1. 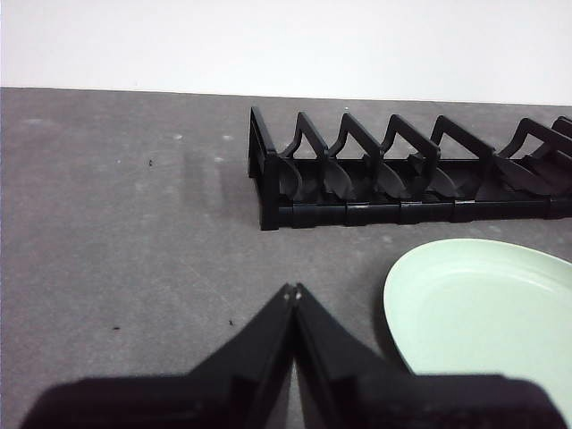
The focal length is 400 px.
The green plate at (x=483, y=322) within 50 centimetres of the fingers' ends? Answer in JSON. {"answer": true}
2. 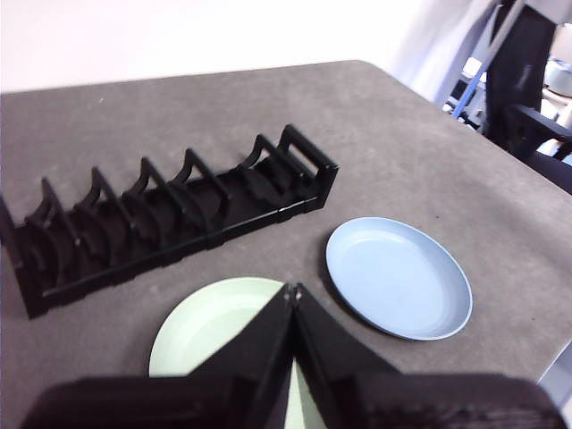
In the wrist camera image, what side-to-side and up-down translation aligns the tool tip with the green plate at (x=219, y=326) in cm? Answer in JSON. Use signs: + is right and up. {"right_cm": -7.8, "up_cm": -19.2}
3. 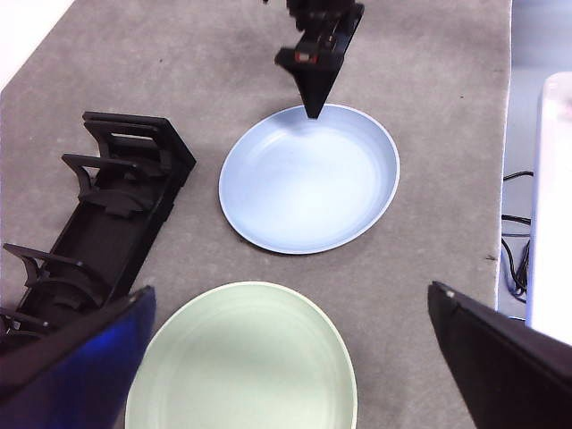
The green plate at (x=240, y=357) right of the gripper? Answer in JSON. {"answer": false}
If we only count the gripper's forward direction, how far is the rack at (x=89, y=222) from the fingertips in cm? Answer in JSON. {"answer_cm": 34.5}
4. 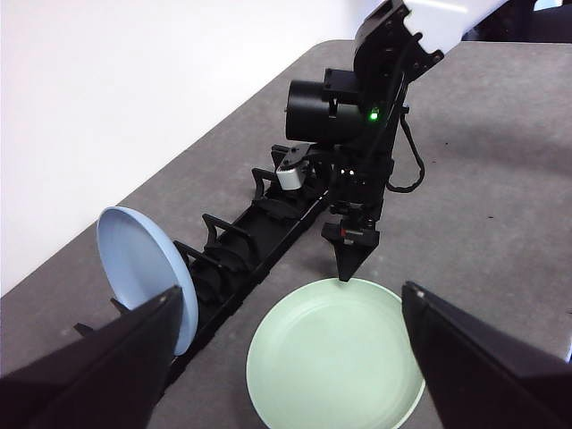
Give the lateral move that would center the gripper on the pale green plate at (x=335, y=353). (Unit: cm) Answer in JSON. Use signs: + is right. {"right_cm": 4.9}
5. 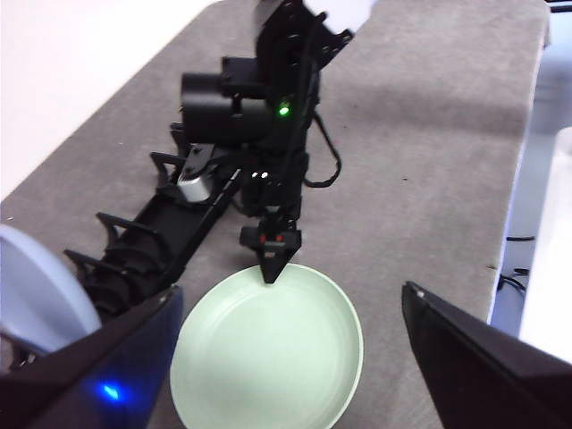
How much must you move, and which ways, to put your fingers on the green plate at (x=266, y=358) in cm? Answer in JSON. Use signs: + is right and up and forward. {"right_cm": -2.8, "up_cm": -22.1, "forward_cm": 23.4}
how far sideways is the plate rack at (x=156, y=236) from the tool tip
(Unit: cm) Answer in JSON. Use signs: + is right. {"right_cm": -16.3}
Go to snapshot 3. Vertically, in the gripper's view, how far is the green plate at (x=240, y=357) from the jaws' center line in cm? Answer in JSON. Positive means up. {"up_cm": -18.3}
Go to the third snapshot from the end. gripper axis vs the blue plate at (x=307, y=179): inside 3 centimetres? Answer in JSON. {"answer": false}
